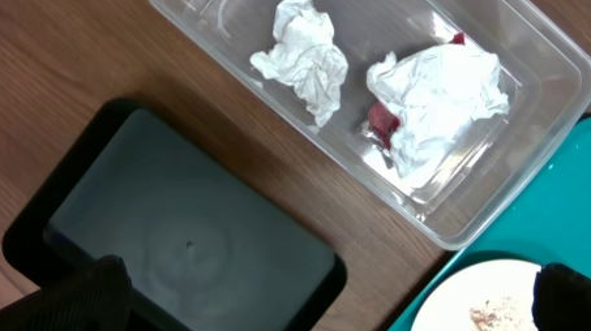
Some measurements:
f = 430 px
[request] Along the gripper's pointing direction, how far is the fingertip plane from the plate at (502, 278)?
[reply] Still 9.5 inches.
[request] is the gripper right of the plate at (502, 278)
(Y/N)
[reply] N
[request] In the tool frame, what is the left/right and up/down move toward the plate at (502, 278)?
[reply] Move the gripper 6.6 inches right and 9.6 inches down.
